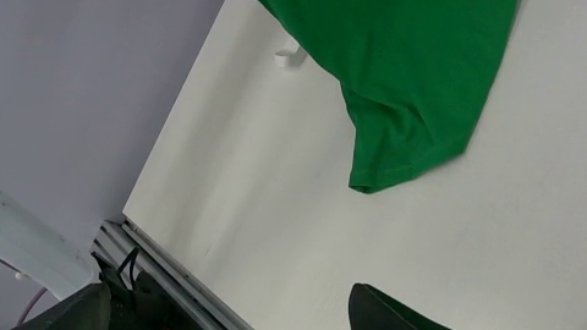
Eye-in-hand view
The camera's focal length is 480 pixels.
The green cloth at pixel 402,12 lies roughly 45 cm from the fingertips.
